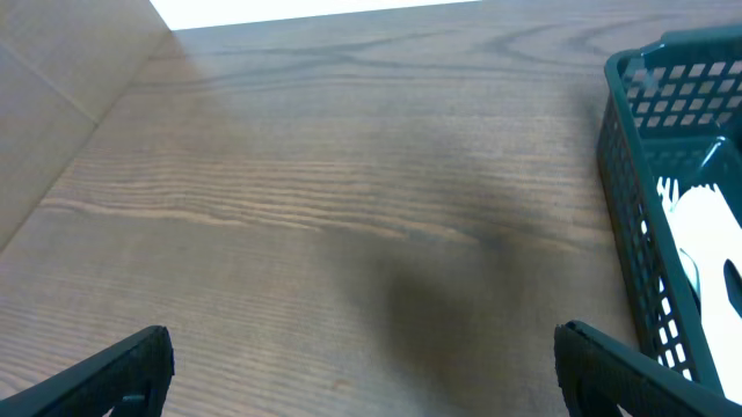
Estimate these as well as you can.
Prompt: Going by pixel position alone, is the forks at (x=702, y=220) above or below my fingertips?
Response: above

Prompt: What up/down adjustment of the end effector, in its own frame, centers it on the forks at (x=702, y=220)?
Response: 0.054 m down

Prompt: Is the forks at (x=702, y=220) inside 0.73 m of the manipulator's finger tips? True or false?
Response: true

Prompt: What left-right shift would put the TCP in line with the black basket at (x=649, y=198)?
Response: 0.153 m right

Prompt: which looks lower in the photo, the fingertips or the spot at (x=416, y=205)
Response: the fingertips

